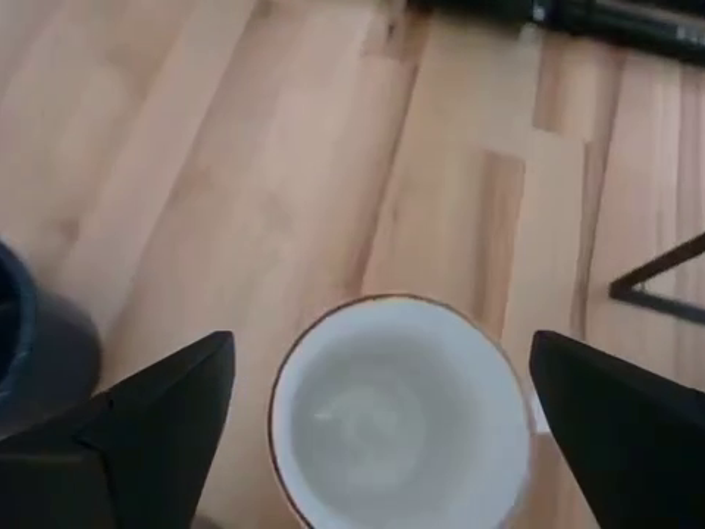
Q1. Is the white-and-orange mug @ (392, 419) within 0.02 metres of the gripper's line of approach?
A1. no

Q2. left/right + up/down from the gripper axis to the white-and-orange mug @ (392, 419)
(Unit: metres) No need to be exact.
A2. right: 0.01, down: 0.05

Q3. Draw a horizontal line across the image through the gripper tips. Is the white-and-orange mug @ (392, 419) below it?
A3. yes

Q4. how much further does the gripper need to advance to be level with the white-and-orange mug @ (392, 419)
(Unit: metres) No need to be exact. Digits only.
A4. 0.04

